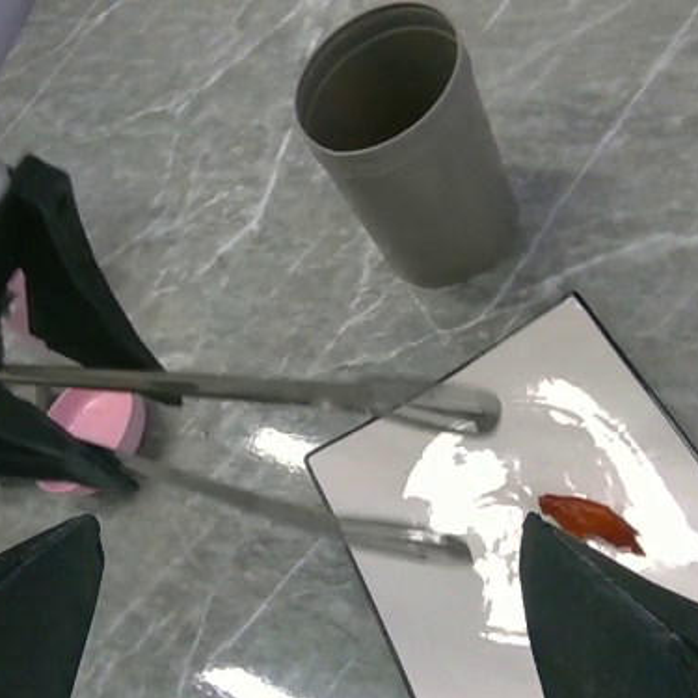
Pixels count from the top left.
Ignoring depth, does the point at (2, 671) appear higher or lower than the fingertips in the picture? In the picture, the point at (2, 671) appears lower than the fingertips.
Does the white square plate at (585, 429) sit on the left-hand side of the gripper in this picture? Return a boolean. false
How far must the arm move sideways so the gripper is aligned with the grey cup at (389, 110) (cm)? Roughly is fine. Something like 4cm right.
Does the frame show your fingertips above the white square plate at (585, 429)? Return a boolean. False.
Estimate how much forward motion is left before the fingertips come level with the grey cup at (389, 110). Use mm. 404mm forward.
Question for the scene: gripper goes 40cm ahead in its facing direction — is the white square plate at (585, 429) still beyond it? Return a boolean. false
